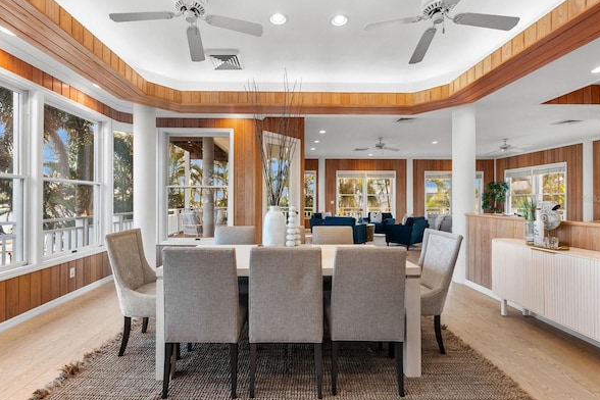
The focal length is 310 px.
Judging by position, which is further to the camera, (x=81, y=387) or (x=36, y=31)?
(x=36, y=31)

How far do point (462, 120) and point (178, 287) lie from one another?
4156 mm

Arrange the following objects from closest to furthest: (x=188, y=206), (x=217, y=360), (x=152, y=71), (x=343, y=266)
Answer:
(x=343, y=266), (x=217, y=360), (x=152, y=71), (x=188, y=206)

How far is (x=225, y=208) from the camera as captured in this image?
192 inches

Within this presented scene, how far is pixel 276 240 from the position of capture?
2.43 meters

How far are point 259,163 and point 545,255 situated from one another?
3593mm

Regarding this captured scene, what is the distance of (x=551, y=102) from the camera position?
4325 millimetres

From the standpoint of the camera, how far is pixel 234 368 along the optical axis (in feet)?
6.06

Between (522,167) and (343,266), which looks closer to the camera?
(343,266)

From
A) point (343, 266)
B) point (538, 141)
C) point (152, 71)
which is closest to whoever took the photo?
point (343, 266)

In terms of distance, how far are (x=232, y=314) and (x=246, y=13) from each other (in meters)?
2.54

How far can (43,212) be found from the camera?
3.31m

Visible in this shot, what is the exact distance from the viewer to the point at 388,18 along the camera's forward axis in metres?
2.91

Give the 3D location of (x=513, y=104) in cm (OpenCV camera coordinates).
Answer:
(281, -126, 418)

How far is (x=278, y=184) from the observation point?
255 cm

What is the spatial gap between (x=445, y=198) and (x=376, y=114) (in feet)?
23.9

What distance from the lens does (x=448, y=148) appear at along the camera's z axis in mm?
8860

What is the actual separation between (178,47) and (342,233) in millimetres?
2711

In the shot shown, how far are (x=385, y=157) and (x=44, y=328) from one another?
9.51 meters

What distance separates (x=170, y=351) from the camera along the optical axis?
1869 mm

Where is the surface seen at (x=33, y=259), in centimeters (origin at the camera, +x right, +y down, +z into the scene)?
(-265, 59, 306)

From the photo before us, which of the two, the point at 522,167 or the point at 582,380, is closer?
the point at 582,380

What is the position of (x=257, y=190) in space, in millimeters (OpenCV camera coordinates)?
(-650, -149, 4780)
